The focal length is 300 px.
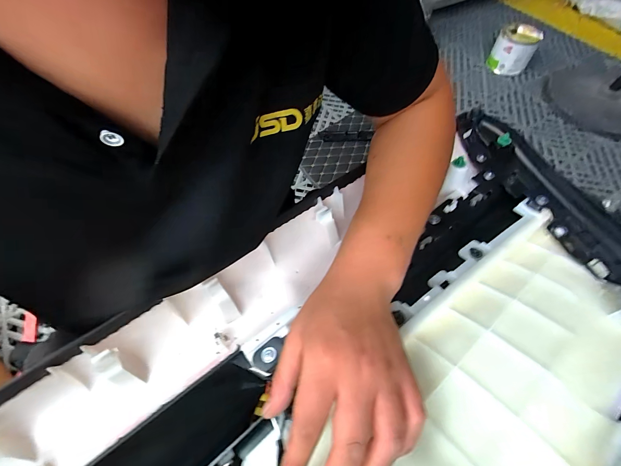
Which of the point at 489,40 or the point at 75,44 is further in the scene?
the point at 489,40

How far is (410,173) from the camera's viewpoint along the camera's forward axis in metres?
0.29

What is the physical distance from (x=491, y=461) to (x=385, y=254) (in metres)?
0.16

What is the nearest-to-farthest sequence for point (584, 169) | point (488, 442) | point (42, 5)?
1. point (42, 5)
2. point (488, 442)
3. point (584, 169)

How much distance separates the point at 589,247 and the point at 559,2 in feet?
8.40

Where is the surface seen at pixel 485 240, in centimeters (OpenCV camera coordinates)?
(20.9, 0.8, 35.2)

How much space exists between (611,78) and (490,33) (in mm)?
611

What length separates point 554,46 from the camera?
1.70m

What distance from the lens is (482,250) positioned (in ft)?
1.13

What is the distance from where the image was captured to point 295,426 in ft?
0.65

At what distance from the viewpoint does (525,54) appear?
1.38m

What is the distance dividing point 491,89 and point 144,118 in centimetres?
161.5

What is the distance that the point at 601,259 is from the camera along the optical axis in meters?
0.32

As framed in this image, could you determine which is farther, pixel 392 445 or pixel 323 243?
pixel 323 243

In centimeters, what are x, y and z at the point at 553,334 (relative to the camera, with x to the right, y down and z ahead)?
(21.8, 9.1, 26.5)

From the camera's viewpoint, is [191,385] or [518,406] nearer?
[518,406]

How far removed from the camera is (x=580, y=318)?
10.93 inches

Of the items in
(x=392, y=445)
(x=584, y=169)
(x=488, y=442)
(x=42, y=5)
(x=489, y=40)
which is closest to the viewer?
(x=42, y=5)

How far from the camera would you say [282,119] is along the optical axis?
239mm

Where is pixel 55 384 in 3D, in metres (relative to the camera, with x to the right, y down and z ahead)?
(-0.214, 0.128, 0.249)

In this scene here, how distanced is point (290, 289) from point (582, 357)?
0.895 ft

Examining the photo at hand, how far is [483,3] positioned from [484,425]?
7.889 ft

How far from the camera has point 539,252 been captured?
0.34 metres
